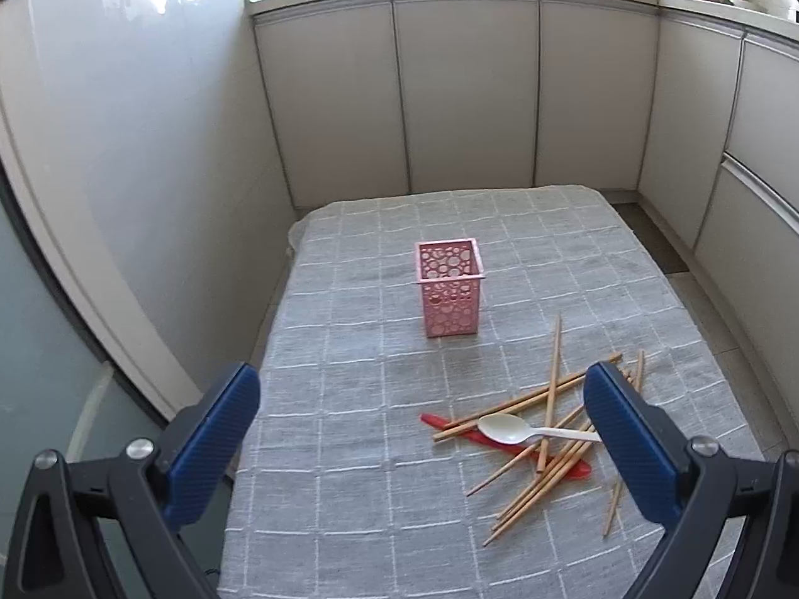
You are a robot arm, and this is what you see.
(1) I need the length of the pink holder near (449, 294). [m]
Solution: 0.117 m
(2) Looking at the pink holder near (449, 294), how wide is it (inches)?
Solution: 2.6 in
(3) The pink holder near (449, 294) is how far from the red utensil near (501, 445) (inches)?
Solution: 6.9 in
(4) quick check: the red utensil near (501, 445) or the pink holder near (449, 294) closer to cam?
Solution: The red utensil
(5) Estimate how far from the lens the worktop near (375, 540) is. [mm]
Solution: 276 mm
